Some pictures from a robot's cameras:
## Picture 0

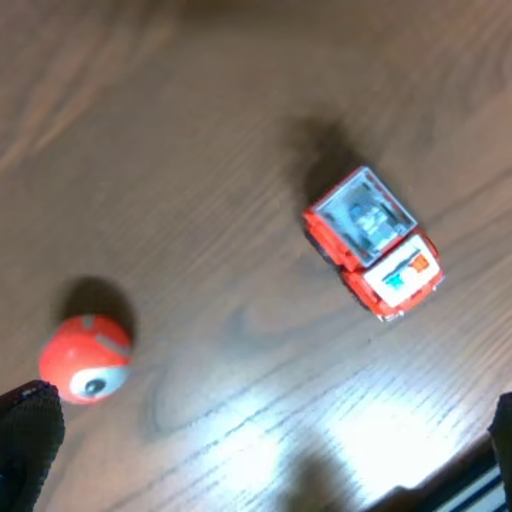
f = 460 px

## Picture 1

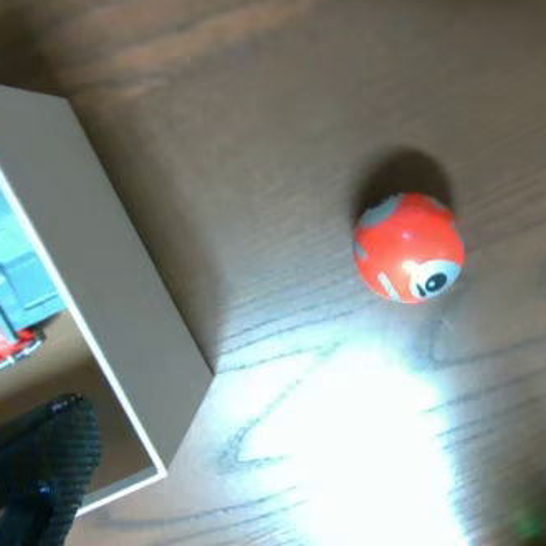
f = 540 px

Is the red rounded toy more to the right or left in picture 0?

left

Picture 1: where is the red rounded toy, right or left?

right

